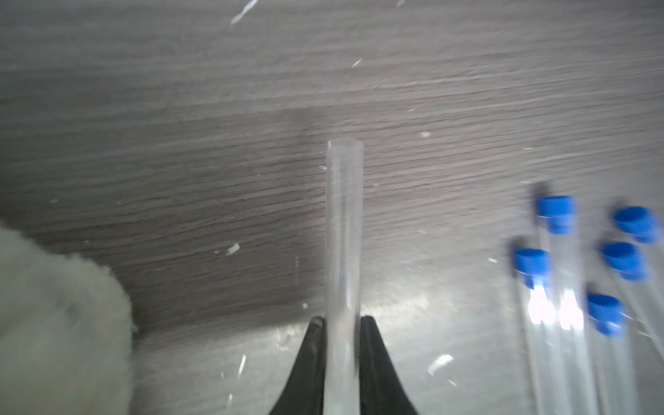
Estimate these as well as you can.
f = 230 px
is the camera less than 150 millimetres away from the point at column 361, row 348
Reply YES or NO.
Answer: YES
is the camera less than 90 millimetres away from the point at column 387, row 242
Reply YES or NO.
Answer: NO
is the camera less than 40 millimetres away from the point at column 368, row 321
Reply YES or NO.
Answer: NO
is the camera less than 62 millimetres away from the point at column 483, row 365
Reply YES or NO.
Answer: NO
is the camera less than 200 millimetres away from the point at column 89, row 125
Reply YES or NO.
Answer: YES
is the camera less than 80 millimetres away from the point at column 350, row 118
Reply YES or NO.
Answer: NO
